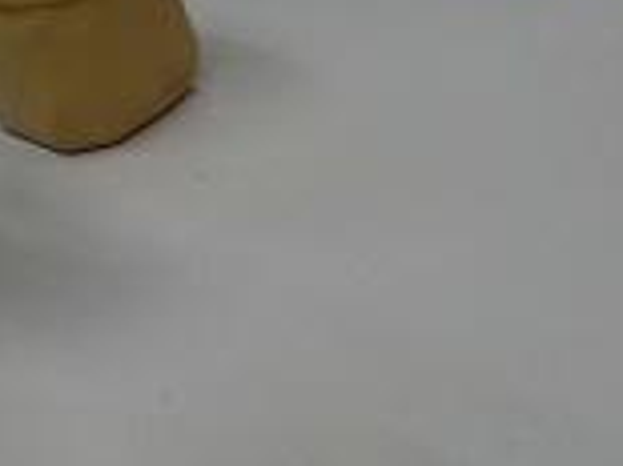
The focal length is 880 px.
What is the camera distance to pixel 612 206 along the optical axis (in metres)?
0.280

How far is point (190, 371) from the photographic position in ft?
0.752

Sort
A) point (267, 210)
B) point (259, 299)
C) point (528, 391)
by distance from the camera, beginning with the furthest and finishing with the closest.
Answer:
1. point (267, 210)
2. point (259, 299)
3. point (528, 391)

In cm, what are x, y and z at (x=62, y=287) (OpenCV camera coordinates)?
(-7.6, 1.6, 25.9)

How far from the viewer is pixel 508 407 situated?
217mm

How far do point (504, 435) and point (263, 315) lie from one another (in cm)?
7.2

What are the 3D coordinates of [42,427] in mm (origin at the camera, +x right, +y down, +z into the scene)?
(-69, 50, 214)

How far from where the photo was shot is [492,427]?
21.2 centimetres

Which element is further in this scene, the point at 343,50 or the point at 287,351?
the point at 343,50

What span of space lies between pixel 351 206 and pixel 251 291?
5.0 cm

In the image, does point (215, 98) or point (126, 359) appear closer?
point (126, 359)

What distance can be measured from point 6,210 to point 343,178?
0.379 ft

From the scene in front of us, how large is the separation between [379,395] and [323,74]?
0.561 ft

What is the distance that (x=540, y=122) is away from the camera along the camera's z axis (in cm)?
31.9

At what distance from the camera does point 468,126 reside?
32.0 centimetres

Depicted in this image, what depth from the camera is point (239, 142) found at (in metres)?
0.321

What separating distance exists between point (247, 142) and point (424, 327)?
112 mm

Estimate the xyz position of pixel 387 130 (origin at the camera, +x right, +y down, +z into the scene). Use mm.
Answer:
(25, -35, 322)

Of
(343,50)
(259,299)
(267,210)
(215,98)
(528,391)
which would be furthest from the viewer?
(343,50)

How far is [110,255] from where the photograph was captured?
271mm

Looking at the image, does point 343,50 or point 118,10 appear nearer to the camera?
point 118,10

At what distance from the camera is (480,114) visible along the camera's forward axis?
12.84 inches

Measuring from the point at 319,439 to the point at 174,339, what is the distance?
0.053 m
